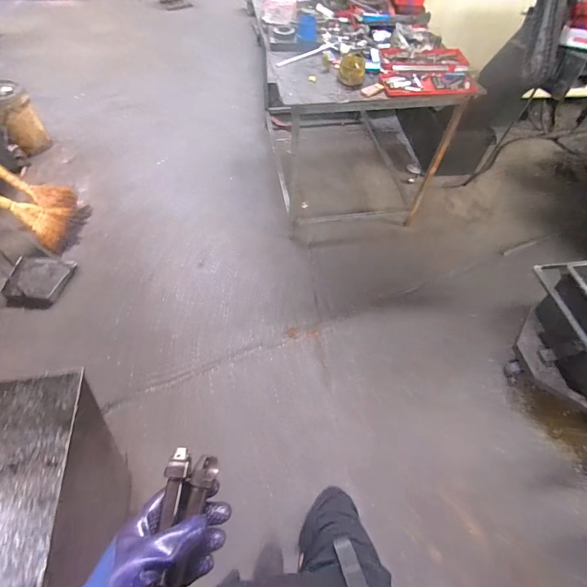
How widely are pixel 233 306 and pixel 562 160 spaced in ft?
7.378

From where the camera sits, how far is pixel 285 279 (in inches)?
68.02

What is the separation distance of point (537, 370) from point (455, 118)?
3.593 feet

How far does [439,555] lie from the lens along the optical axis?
1.108m

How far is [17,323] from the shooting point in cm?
149.9

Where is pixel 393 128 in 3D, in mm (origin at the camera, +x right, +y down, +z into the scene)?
(669, -1099, 2185)

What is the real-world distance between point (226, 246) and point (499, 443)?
1.559m

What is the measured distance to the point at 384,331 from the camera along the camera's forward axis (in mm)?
1585

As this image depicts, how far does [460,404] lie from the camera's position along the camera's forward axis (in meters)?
1.396

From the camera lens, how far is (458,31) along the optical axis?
1661 millimetres

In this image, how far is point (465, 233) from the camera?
6.206ft

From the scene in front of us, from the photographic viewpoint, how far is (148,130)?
231.9 centimetres

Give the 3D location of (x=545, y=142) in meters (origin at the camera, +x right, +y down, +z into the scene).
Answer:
(1.673, -1.002, 2.173)

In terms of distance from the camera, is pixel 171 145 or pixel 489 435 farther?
pixel 171 145

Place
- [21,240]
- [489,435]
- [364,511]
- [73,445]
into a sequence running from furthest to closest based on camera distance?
1. [21,240]
2. [489,435]
3. [364,511]
4. [73,445]

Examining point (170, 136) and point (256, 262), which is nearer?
point (256, 262)

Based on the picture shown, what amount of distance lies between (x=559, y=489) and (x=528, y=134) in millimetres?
2109

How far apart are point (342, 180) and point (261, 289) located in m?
1.003

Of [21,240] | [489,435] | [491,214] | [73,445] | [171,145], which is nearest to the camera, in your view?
[73,445]

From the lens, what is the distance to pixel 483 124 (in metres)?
1.784

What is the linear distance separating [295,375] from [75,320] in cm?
105.0

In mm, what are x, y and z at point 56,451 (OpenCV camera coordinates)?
(-714, 476, 986)
